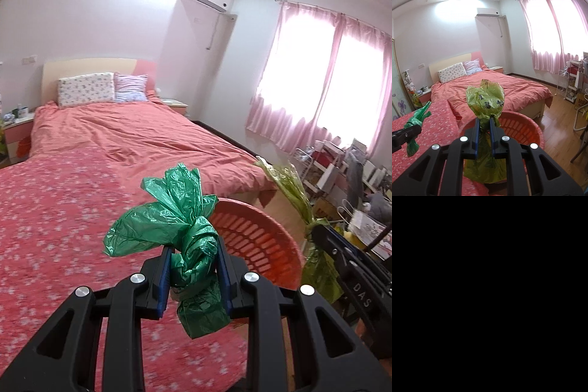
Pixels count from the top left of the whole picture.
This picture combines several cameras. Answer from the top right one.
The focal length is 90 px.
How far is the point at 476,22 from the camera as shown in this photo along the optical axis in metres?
2.123

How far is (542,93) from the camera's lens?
99.2 centimetres

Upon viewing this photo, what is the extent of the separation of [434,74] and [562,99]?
3068 mm

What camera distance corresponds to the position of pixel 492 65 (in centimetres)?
290.6

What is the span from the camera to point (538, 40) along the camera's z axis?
6.122ft

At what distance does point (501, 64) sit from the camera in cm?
304.8

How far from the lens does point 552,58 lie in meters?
1.708

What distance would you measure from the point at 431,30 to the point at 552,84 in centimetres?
357.2

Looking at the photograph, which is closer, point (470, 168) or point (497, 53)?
point (470, 168)

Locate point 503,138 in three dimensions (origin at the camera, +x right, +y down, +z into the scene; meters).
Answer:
(0.012, 0.035, 0.074)

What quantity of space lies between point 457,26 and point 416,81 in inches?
76.91

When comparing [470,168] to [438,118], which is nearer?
[470,168]

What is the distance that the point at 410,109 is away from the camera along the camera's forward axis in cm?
182.7

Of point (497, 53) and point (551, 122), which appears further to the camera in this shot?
point (497, 53)

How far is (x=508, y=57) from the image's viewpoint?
3.090 meters

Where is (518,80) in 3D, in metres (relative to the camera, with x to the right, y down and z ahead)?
(0.454, -0.286, 1.413)

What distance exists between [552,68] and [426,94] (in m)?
3.133
